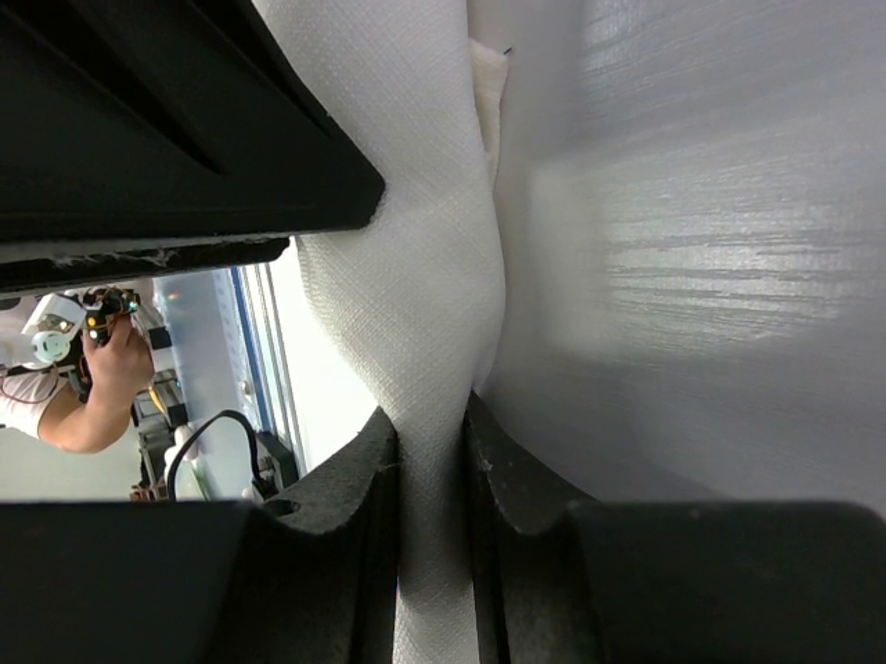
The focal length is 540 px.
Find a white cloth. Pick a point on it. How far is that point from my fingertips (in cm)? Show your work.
Where the fingertips would meet: pixel (433, 409), depth ≈ 14.9 cm
White cloth: pixel (404, 291), depth ≈ 11.6 cm
Ahead = object depth − fingertip depth = 11.6 − 14.9 = -3.3 cm
Right of the fingertips ≈ -0.6 cm
Down from the fingertips ≈ -3.0 cm
Distance = √(ahead² + right² + down²) = √((-3.3)² + (-0.6)² + (-3.0)²) = 4.5 cm
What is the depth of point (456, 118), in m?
0.11
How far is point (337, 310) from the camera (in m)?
0.12
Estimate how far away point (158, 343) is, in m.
0.75
